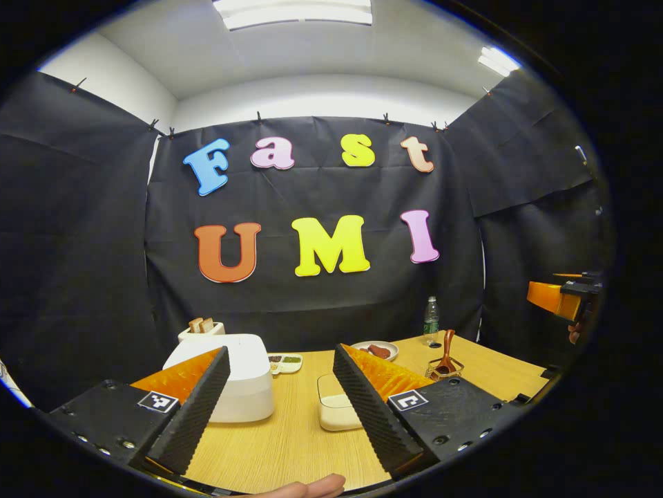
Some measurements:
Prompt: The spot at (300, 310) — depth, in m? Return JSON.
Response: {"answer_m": 0.923}

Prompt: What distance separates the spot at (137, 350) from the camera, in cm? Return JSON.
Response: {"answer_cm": 56.5}

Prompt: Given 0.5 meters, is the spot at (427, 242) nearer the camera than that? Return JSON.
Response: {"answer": false}

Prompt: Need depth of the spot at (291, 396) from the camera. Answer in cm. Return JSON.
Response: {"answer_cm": 45.9}

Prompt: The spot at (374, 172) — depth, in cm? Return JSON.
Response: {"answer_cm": 107.5}

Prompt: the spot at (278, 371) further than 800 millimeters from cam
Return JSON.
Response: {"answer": false}

